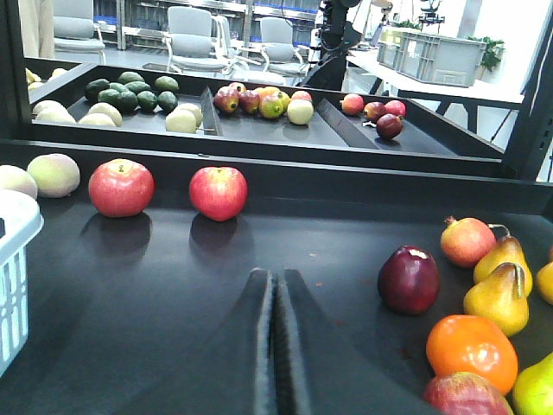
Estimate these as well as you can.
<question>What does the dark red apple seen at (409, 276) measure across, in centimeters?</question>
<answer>It's about 8 centimeters across.</answer>
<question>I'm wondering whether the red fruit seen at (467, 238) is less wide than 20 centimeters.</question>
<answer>Yes</answer>
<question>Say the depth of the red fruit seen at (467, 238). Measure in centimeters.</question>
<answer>Around 66 centimeters.</answer>
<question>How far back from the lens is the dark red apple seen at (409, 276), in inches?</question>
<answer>Roughly 21 inches from the viewpoint.</answer>
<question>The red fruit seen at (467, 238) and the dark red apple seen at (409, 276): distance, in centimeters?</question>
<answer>It's about 18 centimeters.</answer>
